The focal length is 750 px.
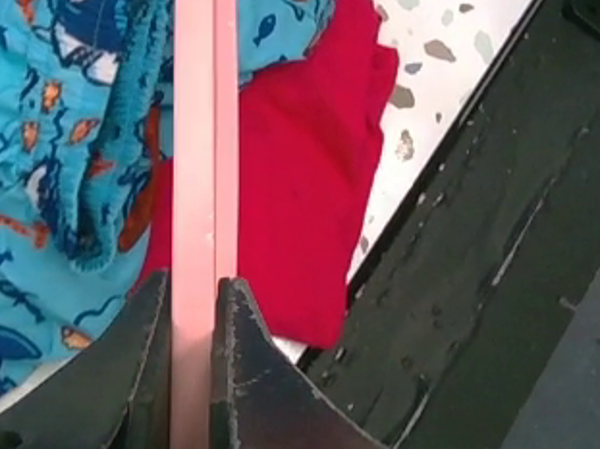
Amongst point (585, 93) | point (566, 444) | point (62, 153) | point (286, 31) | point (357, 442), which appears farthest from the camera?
point (585, 93)

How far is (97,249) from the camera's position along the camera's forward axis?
0.309m

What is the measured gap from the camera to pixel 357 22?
0.425 meters

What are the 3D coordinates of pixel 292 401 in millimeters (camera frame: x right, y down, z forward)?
(-1, 21, 90)

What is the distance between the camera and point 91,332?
0.357 ft

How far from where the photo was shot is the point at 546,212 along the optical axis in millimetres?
455

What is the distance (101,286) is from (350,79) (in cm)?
17.1

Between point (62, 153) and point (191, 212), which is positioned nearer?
point (191, 212)

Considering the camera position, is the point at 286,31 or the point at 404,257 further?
the point at 404,257

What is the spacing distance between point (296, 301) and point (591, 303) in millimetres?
182

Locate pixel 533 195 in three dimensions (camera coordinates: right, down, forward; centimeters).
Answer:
(13.7, -1.8, 45.5)

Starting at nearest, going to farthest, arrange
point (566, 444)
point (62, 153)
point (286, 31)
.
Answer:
point (62, 153) → point (286, 31) → point (566, 444)

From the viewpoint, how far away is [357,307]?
418mm

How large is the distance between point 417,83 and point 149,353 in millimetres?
374

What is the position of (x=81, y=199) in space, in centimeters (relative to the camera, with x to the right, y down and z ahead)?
(-9.0, -1.0, 30.3)

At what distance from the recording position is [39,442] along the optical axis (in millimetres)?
74

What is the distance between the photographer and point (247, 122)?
1.302ft

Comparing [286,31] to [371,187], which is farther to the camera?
[371,187]

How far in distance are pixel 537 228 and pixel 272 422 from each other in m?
0.396

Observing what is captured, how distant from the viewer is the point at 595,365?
44.9 centimetres

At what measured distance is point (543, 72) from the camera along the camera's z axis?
1.551 feet

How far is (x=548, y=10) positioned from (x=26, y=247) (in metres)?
0.351

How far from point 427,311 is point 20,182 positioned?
0.229 metres
